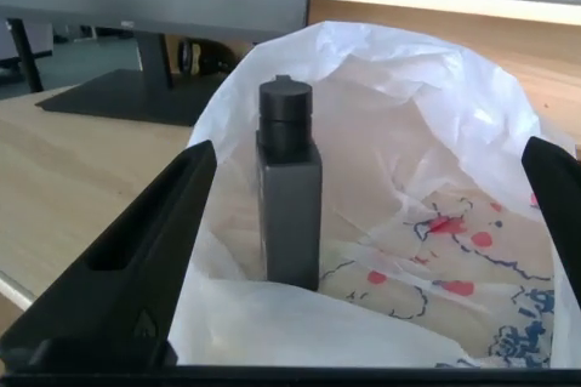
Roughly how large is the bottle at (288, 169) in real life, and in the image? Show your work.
True size ≈ 13.2 cm
Edges: (288, 77), (288, 284)
Apparent size = 284 - 77 = 207 px
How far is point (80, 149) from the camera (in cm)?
45.4
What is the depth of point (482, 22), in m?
0.506
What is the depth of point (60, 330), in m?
0.062
